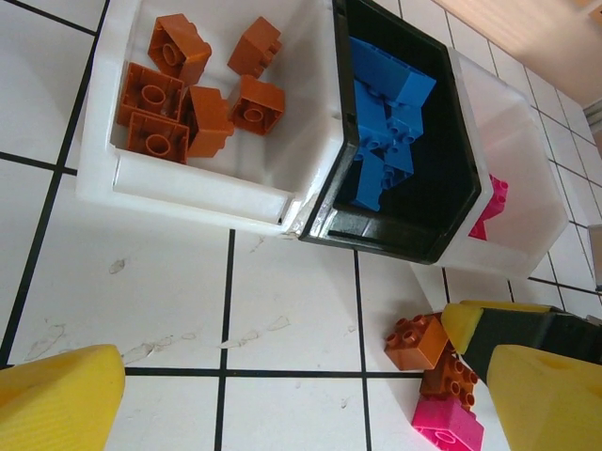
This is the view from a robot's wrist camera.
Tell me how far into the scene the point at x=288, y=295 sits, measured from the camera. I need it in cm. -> The point at x=288, y=295 sits 24.3 centimeters from the camera.
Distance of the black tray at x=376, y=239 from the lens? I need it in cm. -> The black tray at x=376, y=239 has a depth from the camera of 25.3 centimeters.
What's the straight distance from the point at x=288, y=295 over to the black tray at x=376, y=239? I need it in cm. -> The estimated distance from the black tray at x=376, y=239 to the point at x=288, y=295 is 7.1 centimeters.
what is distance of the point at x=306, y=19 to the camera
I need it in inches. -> From where the picture was taken, the point at x=306, y=19 is about 10.0 inches away.
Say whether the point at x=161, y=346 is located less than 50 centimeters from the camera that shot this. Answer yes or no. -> yes
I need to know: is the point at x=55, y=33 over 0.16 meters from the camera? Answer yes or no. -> yes
